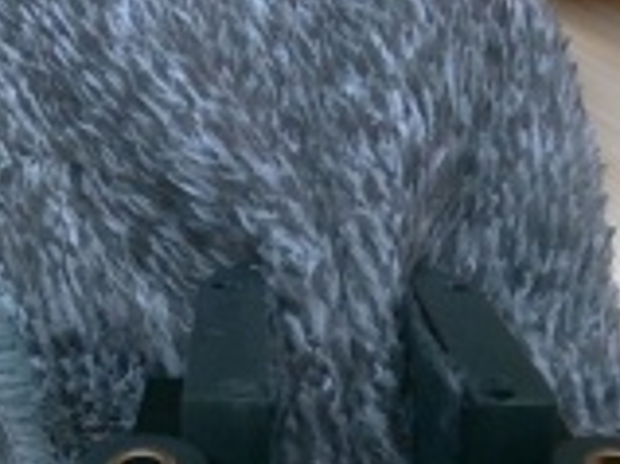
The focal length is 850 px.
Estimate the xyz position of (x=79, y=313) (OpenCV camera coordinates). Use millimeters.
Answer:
(-25, 9, 90)

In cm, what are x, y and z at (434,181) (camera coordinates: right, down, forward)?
(1.4, -0.6, 9.8)

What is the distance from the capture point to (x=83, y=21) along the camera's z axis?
0.365 feet

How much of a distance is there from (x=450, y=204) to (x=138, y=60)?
4.2 cm

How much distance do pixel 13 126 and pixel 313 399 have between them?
50 mm

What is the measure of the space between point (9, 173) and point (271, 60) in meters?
0.035

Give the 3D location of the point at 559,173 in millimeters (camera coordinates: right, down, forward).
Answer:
(29, -7, 103)

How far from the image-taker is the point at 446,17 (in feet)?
0.364

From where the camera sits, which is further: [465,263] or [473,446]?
[465,263]

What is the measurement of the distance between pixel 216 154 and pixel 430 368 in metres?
0.035

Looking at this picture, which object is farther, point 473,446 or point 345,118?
point 345,118

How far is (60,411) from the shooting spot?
3.44 inches

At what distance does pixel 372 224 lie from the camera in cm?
9.3

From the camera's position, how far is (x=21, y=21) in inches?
4.45

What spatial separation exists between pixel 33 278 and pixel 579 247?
62 mm

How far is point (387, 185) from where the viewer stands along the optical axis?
9.6 centimetres

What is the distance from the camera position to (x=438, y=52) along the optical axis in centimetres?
10.7

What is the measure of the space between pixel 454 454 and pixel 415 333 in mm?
15

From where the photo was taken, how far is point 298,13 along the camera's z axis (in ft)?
0.370

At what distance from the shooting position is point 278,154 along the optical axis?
0.320 ft
